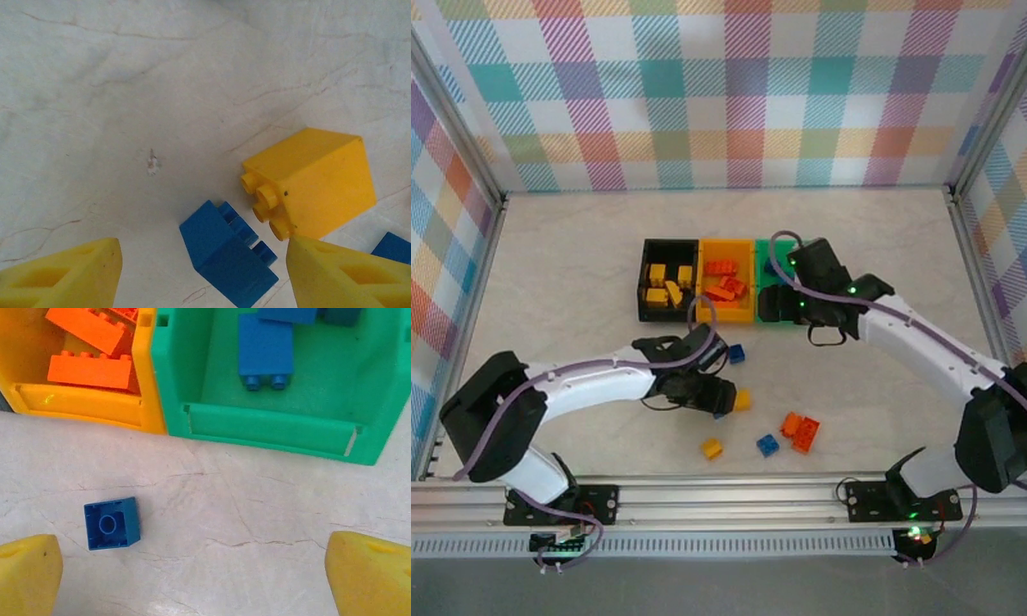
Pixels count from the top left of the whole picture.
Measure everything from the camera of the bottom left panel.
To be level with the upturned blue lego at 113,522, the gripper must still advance 116 mm.
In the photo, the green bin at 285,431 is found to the right of the gripper.
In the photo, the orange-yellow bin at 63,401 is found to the left of the gripper.
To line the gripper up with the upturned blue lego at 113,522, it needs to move 55 mm left.
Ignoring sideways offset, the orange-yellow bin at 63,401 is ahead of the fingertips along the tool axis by 140 mm.
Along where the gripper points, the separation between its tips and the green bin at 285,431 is 98 mm.
